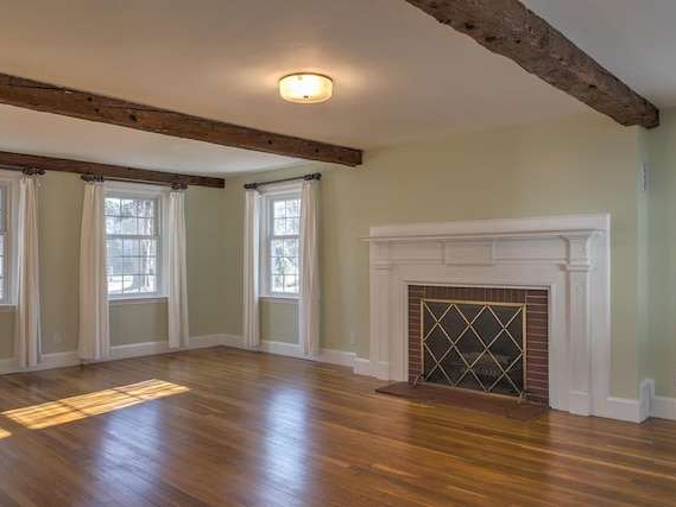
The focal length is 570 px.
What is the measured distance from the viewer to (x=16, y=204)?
608 centimetres

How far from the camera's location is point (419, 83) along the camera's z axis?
3.65 m

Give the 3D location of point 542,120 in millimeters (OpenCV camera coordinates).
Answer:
(1673, -1090, 4660)

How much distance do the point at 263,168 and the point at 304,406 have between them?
11.2 feet

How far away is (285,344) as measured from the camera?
704 centimetres

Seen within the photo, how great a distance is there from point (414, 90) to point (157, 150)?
310 cm

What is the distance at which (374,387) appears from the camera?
5301 millimetres

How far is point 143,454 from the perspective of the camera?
11.6 ft

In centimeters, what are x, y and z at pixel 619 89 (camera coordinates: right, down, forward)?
(177, -103, 359)

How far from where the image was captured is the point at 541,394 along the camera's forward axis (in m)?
4.64

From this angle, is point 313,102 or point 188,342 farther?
point 188,342

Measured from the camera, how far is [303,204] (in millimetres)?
6531

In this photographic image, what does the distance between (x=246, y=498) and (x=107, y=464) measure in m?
1.02

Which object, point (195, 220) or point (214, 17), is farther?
point (195, 220)

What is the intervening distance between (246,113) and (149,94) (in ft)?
2.62

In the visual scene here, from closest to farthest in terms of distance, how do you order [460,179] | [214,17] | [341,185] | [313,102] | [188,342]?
[214,17]
[313,102]
[460,179]
[341,185]
[188,342]

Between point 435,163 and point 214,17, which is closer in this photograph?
point 214,17

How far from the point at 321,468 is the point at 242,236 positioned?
477cm

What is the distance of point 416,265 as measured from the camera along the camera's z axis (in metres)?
5.40

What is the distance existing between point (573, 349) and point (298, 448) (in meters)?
2.30

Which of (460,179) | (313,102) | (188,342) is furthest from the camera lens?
(188,342)

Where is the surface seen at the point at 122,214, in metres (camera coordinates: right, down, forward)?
(-2.71, -0.49, 7.11)

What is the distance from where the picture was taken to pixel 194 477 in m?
3.16
